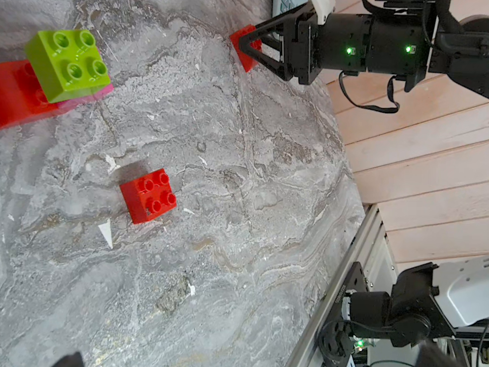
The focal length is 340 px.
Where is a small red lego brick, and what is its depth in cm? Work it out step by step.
Location: (149, 197)
Opposite edges: (127, 205), (170, 189)
Size in pixels = √((170 - 127)² + (205 - 189)²) = 46 px
Actual size ≈ 3.4 cm
Distance = focal length · actual size / size in pixels = 340 · 3.4 / 46 = 25.1 cm
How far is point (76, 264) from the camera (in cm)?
22.5
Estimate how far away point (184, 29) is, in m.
0.362
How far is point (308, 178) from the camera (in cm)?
52.2
